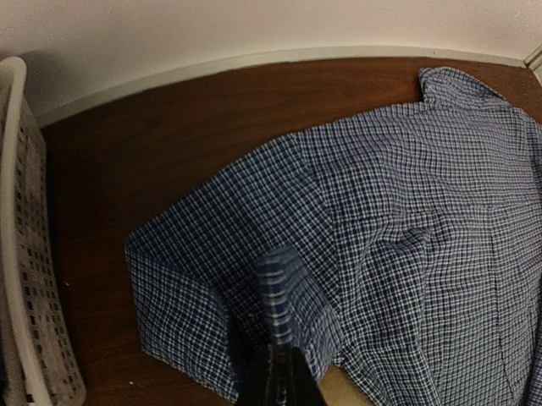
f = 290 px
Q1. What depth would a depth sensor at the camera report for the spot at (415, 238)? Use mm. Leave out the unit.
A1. 262

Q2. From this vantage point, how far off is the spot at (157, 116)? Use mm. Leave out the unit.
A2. 270

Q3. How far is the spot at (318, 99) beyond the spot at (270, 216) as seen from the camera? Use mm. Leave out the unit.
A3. 45

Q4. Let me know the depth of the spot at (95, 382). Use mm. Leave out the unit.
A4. 195

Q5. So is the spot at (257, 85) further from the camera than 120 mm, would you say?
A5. Yes.

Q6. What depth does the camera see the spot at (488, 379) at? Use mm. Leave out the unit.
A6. 232

